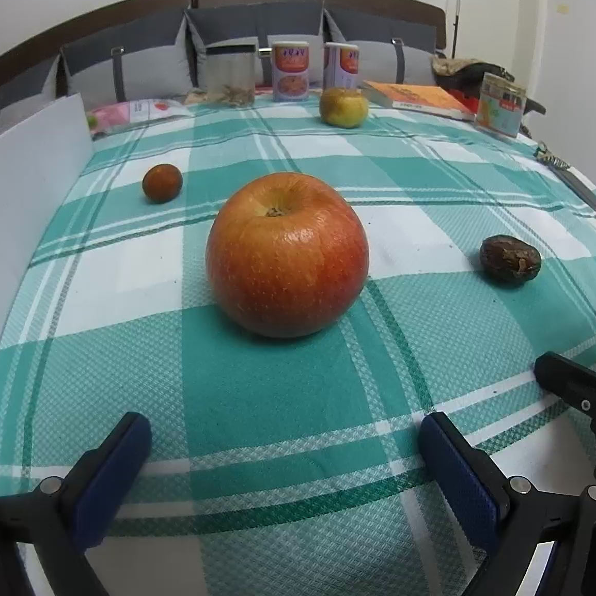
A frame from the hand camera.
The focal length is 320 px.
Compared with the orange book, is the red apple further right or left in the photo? left
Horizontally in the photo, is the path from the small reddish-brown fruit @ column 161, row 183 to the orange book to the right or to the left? right
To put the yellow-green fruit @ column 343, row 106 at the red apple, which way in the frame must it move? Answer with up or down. down
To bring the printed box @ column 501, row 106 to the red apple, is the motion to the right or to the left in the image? left
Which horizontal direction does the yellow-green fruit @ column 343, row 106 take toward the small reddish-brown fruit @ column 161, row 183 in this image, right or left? left
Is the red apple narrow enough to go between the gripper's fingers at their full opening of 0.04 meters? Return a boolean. False
